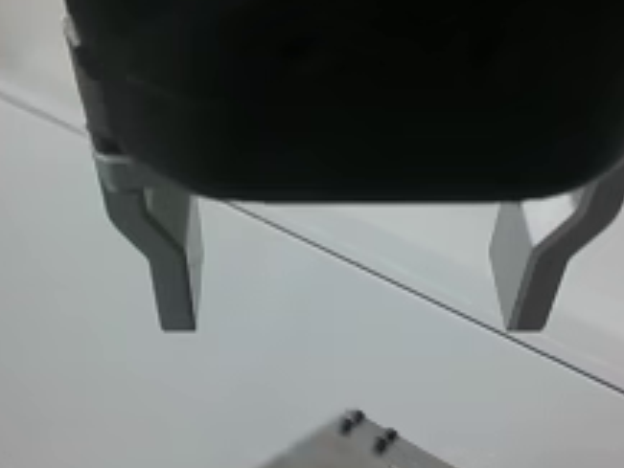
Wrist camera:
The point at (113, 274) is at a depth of 4.4 ft.
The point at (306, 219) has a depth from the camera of 4.2 ft.
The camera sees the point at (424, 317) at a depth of 3.8 ft.
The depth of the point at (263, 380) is 4.1 ft.
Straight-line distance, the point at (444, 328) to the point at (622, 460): 0.9 ft.
